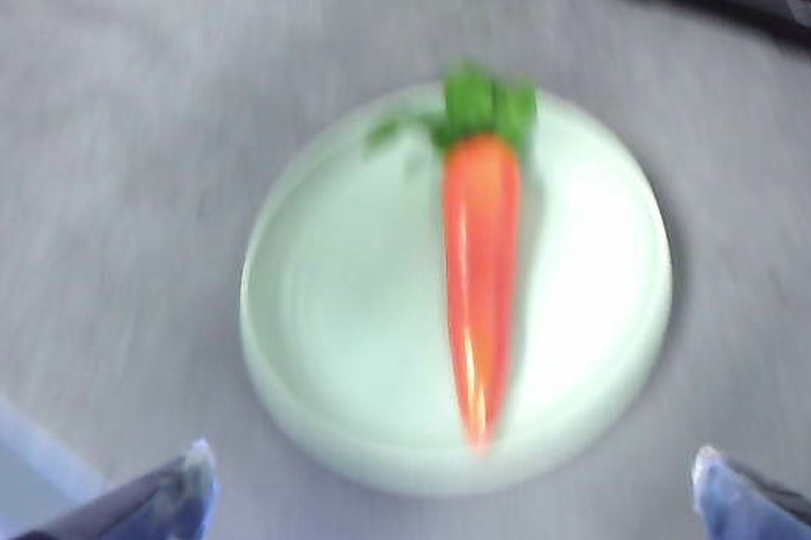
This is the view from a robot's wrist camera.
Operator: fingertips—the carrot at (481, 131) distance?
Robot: 0.234m.
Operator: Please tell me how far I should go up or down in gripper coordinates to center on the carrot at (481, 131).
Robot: 0.040m up.
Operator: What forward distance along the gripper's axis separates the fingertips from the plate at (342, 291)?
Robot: 0.224m.
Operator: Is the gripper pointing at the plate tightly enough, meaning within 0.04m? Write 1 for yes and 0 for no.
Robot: 0
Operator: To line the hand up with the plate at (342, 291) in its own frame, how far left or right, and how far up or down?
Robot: 0.059m left, then 0.037m down.
